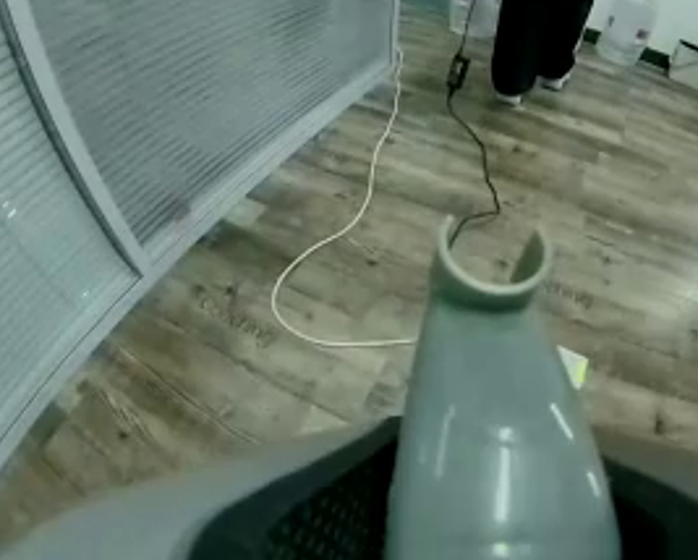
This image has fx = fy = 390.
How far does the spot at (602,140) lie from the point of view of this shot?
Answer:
132.5 cm
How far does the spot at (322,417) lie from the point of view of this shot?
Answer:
80.6 cm
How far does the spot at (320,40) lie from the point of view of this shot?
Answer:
121.7 cm
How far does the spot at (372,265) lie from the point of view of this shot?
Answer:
102.3 cm
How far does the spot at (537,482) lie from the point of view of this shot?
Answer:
7.2 cm
